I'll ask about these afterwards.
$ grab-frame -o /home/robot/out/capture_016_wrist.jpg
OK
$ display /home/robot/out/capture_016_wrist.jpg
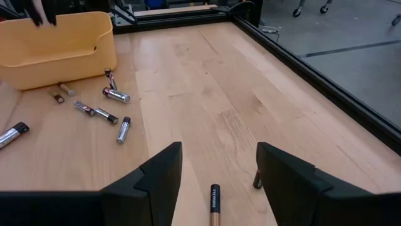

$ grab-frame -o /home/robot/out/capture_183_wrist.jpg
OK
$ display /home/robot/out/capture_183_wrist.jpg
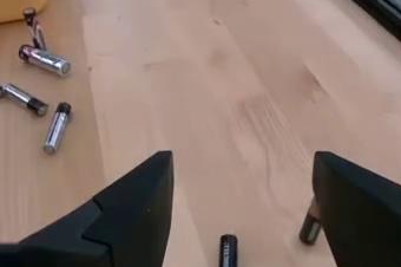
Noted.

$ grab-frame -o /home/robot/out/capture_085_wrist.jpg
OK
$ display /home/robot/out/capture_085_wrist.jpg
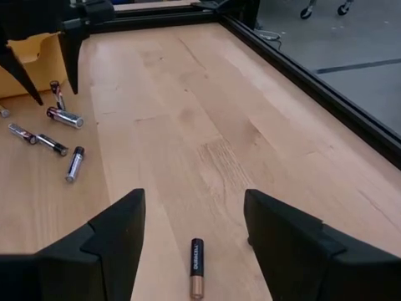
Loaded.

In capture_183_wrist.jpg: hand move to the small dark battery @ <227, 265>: 1 millimeter left, then 104 millimeters down, then 69 millimeters forward
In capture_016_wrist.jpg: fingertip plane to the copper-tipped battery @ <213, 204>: 66 millimeters
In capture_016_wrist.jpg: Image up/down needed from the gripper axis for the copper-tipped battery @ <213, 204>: Down
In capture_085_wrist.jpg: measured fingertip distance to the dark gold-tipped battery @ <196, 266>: 119 millimeters
